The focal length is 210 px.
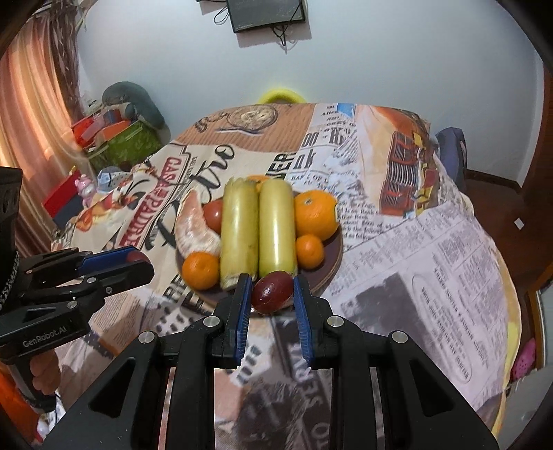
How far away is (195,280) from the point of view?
0.185 m

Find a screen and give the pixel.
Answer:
(264, 13)

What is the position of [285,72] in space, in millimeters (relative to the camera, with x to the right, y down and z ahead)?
(87, -890, 975)

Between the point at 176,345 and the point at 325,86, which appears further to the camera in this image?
the point at 325,86

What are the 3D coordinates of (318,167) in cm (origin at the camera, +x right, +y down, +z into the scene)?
(8.0, -10.3, 33.9)

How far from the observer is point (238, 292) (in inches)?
3.91

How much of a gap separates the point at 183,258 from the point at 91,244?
0.250m

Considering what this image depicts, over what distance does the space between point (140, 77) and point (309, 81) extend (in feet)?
4.000

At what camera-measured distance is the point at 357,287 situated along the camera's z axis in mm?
195

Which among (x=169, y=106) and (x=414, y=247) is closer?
(x=414, y=247)

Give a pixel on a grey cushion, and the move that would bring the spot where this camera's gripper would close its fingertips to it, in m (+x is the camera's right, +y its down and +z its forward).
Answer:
(142, 102), offset (-0.896, -0.920, 0.979)

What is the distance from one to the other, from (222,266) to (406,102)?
1.352 m

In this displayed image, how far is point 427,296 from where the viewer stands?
0.548 feet

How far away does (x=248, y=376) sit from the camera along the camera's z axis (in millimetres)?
151

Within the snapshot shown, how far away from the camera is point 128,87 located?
3.270 ft

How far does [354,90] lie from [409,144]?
897 mm

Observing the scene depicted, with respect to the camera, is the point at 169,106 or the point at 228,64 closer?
the point at 228,64

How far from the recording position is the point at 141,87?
1.066m

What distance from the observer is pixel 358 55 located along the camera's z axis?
795 millimetres
